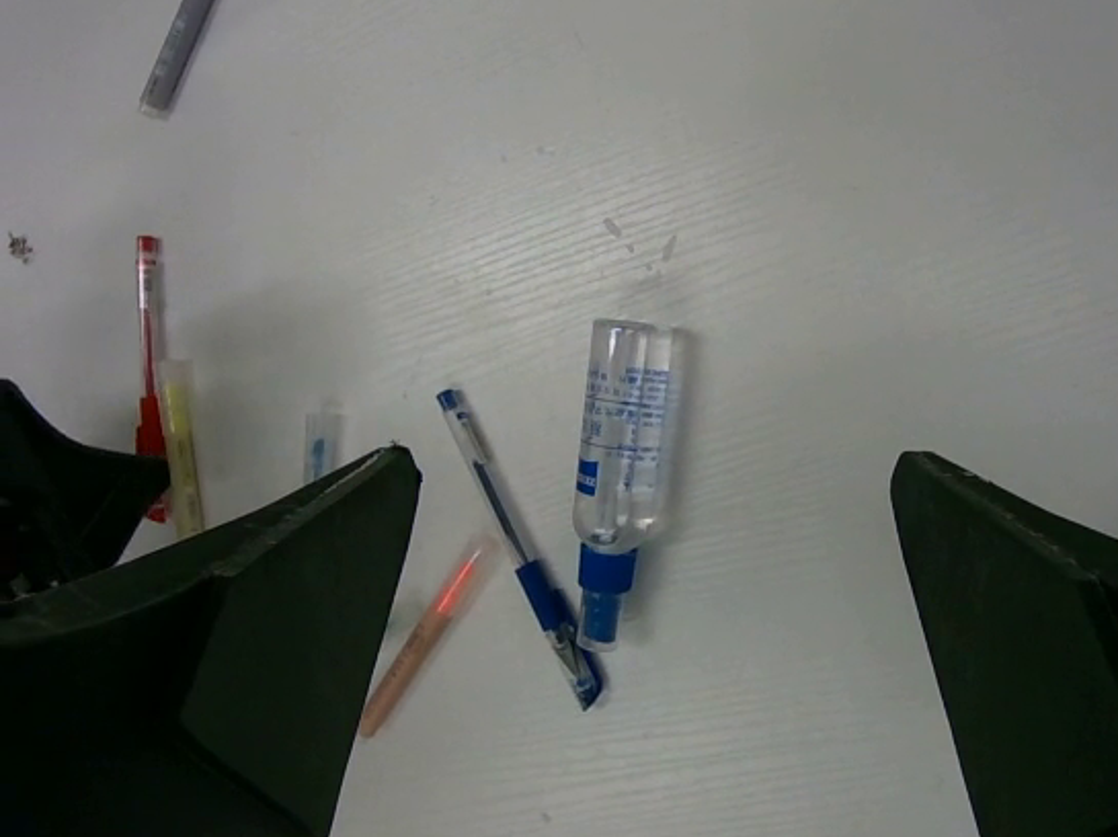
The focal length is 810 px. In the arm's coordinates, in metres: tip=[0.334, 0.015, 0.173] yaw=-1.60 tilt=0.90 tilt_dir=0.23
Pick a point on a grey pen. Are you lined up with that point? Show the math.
Grey pen: at (197, 9)
Where the gripper would land if lowered vertically: (797, 409)
Offset right in the picture ≈ -0.297 m
Offset up in the picture ≈ 0.199 m
Picture right, in the arm's axes = (cos(yaw), sin(yaw)) = (cos(-1.60), sin(-1.60)) = (-0.029, -1.000)
Picture up, in the arm's axes = (-sin(yaw), cos(yaw)) = (1.000, -0.029)
Move = offset right * picture right + offset up * picture up = -0.297 * (-0.029, -1.000) + 0.199 * (1.000, -0.029) = (0.208, 0.291) m
New position = tip + move = (0.334, 0.015) + (0.208, 0.291) = (0.542, 0.306) m
Distance to move = sqrt(0.208^2 + 0.291^2) = 0.358 m
Lined up (within 0.02 m)? 0.358 >= 0.02, so no
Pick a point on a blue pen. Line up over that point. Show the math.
Blue pen: at (538, 589)
Where the gripper would land if lowered vertically: (797, 409)
Offset right in the picture ≈ -0.110 m
Offset up in the picture ≈ -0.077 m
Picture right, in the arm's axes = (cos(yaw), sin(yaw)) = (cos(-1.60), sin(-1.60)) = (-0.029, -1.000)
Picture up, in the arm's axes = (-sin(yaw), cos(yaw)) = (1.000, -0.029)
Move = offset right * picture right + offset up * picture up = -0.110 * (-0.029, -1.000) + (-0.077) * (1.000, -0.029) = (-0.074, 0.112) m
New position = tip + move = (0.334, 0.015) + (-0.074, 0.112) = (0.260, 0.127) m
Distance to move = sqrt((-0.074)^2 + 0.112^2) = 0.134 m
Lined up before the move (within 0.02 m)? 0.134 >= 0.02, so no
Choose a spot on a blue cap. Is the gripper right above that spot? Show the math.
Blue cap: at (606, 571)
Where the gripper would land if lowered vertically: (797, 409)
Offset right in the picture ≈ -0.072 m
Offset up in the picture ≈ -0.062 m
Picture right, in the arm's axes = (cos(yaw), sin(yaw)) = (cos(-1.60), sin(-1.60)) = (-0.029, -1.000)
Picture up, in the arm's axes = (-sin(yaw), cos(yaw)) = (1.000, -0.029)
Move = offset right * picture right + offset up * picture up = -0.072 * (-0.029, -1.000) + (-0.062) * (1.000, -0.029) = (-0.060, 0.074) m
New position = tip + move = (0.334, 0.015) + (-0.060, 0.074) = (0.274, 0.089) m
Distance to move = sqrt((-0.060)^2 + 0.074^2) = 0.095 m
Lined up (within 0.02 m)? 0.095 >= 0.02, so no
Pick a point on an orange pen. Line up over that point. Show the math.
Orange pen: at (421, 647)
Where the gripper would land if lowered vertically: (797, 409)
Offset right in the picture ≈ -0.170 m
Offset up in the picture ≈ -0.109 m
Picture right, in the arm's axes = (cos(yaw), sin(yaw)) = (cos(-1.60), sin(-1.60)) = (-0.029, -1.000)
Picture up, in the arm's axes = (-sin(yaw), cos(yaw)) = (1.000, -0.029)
Move = offset right * picture right + offset up * picture up = -0.170 * (-0.029, -1.000) + (-0.109) * (1.000, -0.029) = (-0.104, 0.173) m
New position = tip + move = (0.334, 0.015) + (-0.104, 0.173) = (0.230, 0.188) m
Distance to move = sqrt((-0.104)^2 + 0.173^2) = 0.202 m
Lined up before the move (within 0.02 m)? 0.202 >= 0.02, so no
